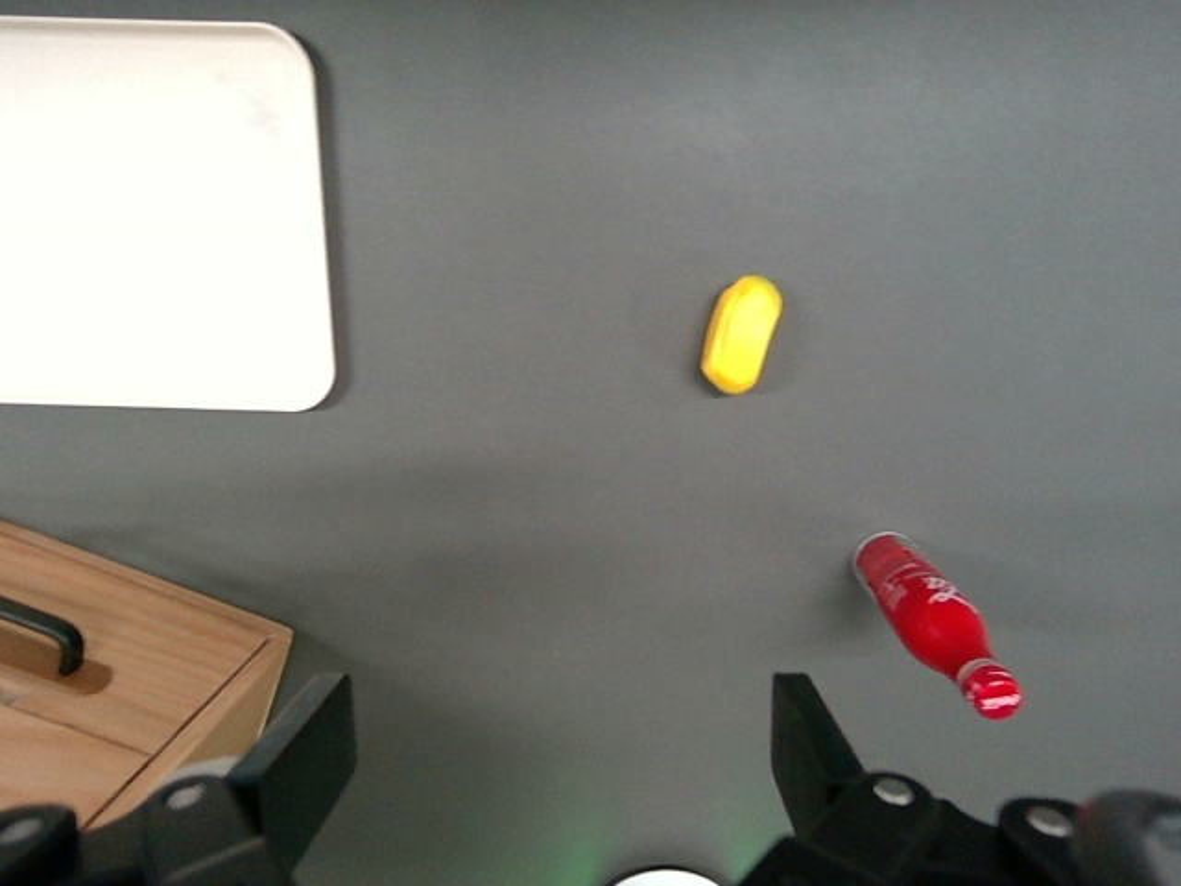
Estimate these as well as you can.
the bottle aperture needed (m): 0.049
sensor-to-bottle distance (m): 0.444
